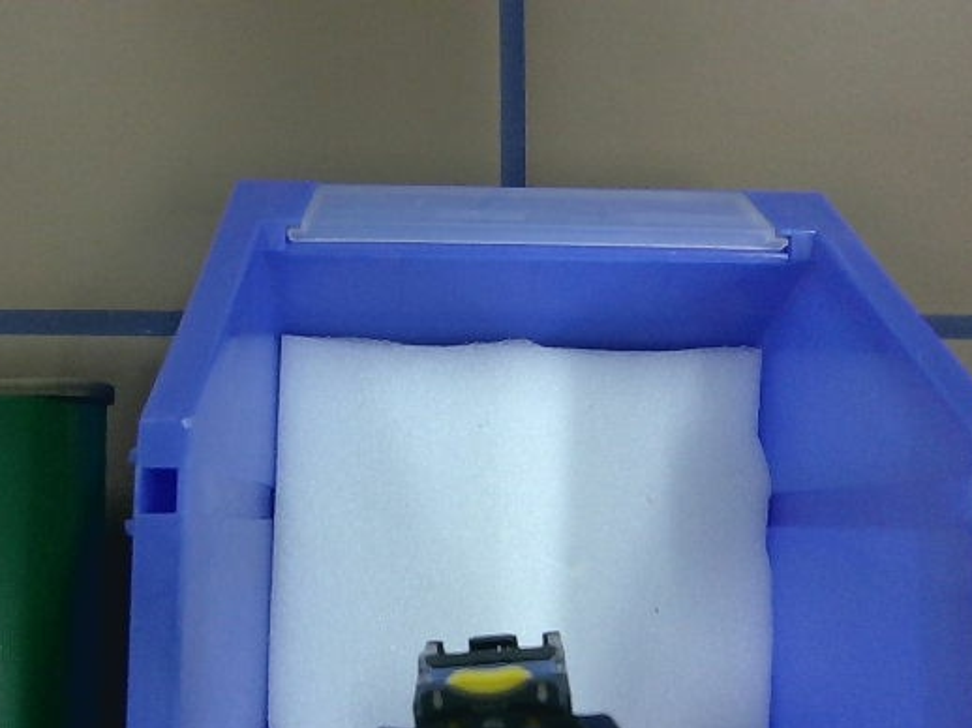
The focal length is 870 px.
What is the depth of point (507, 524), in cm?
30.1
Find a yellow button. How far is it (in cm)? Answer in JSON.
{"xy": [498, 680], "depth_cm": 15.3}
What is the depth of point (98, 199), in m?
0.34
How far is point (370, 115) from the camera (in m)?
0.34
